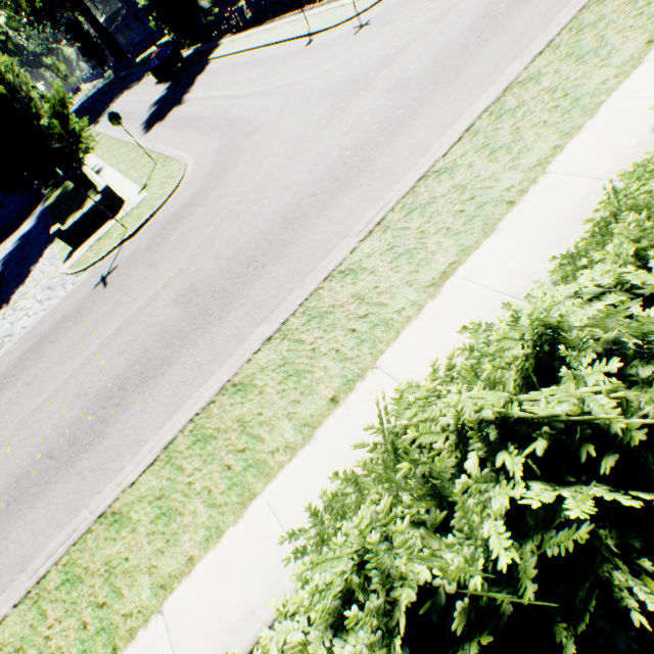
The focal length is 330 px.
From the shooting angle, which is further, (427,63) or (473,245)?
(427,63)

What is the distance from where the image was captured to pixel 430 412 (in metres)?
3.04

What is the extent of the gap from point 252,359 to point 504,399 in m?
4.04

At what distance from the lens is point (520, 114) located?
236 inches

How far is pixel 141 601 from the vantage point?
13.7ft

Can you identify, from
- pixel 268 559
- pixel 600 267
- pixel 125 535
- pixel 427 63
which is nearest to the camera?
pixel 600 267

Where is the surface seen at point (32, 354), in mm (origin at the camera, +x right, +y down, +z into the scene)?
(-8917, 819, 9891)

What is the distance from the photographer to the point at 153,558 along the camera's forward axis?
4.41 m

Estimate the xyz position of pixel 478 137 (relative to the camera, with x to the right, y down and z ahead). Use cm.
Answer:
(286, -357, 616)

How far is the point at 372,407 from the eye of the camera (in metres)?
4.22

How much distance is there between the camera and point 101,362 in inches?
312

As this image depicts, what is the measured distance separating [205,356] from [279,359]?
1.89 meters

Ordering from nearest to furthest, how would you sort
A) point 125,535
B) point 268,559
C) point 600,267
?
point 600,267 → point 268,559 → point 125,535

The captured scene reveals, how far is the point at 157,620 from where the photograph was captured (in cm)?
396

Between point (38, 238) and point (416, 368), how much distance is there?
22.1m

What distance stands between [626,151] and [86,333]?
12078 millimetres

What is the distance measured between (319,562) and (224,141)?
14.3 meters

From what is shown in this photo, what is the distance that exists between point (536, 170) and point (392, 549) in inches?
223

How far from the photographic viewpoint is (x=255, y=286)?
688 cm

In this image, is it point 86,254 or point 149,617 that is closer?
point 149,617

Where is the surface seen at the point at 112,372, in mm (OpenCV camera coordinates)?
(-4892, 1039, 7473)

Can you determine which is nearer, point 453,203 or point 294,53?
point 453,203

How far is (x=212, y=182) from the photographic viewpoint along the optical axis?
11.0 meters
